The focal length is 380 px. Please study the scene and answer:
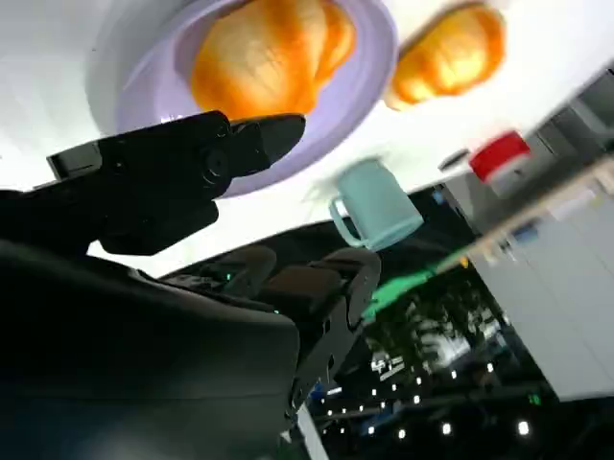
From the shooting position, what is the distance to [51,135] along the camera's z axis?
217mm

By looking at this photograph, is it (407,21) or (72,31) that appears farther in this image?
(407,21)

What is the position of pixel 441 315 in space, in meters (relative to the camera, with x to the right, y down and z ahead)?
(1.384, 0.847, 3.852)

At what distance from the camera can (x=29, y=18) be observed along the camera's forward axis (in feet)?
0.519

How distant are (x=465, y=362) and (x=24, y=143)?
4.367 metres

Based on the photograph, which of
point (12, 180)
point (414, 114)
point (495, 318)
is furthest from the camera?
point (495, 318)

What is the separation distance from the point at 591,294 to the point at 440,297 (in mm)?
2016

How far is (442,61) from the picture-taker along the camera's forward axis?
29.2cm

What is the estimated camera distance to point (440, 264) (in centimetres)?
104.6

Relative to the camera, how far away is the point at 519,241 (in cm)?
207.3

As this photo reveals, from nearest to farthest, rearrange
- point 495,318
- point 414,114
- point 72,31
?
point 72,31 → point 414,114 → point 495,318

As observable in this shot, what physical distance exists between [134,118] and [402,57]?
21.4 centimetres

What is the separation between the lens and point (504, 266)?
2235mm

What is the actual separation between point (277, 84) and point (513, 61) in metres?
0.338

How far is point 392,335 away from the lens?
3986 mm

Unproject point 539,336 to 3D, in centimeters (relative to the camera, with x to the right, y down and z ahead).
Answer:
(135.7, 60.5, 217.3)

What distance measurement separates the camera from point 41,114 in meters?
0.202

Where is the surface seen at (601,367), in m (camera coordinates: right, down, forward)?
(1.541, 0.704, 1.950)

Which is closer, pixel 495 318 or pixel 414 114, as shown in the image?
pixel 414 114

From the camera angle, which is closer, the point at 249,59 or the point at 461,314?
the point at 249,59

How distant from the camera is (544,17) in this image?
14.19 inches

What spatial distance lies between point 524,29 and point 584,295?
2.058 metres

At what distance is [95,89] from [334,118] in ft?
0.611
